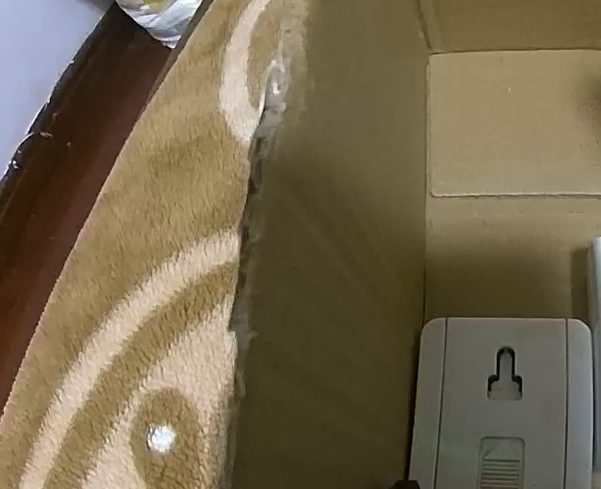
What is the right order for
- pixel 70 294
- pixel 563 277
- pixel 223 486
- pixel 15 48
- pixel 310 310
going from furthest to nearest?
pixel 15 48 → pixel 70 294 → pixel 563 277 → pixel 310 310 → pixel 223 486

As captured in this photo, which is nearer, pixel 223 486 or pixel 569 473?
pixel 223 486

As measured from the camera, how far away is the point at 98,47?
105.5cm

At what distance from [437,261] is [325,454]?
0.325 ft

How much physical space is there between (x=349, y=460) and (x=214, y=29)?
0.292 meters

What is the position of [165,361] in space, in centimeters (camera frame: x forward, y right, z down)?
(21.3, -5.3, 4.4)

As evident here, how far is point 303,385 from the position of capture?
0.083 m

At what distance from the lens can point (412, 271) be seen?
15.6 centimetres

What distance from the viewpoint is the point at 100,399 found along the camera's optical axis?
8.56 inches

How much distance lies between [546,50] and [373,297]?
14.5 cm

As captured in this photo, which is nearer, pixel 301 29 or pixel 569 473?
pixel 301 29

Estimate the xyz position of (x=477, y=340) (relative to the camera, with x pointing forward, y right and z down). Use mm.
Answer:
(146, 48, 25)

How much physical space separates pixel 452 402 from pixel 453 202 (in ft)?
0.231

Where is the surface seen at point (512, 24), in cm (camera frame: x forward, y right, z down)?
(19.2, 7.6, -8.5)

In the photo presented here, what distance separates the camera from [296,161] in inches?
3.41

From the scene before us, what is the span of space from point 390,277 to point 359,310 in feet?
0.084

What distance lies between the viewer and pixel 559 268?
16.0 cm

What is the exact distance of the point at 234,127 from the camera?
0.265 m

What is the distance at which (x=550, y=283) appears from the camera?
0.159 metres

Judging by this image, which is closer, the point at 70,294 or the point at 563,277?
the point at 563,277

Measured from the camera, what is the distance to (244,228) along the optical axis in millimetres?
75

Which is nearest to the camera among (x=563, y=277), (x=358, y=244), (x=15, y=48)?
(x=358, y=244)

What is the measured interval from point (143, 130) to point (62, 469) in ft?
0.584
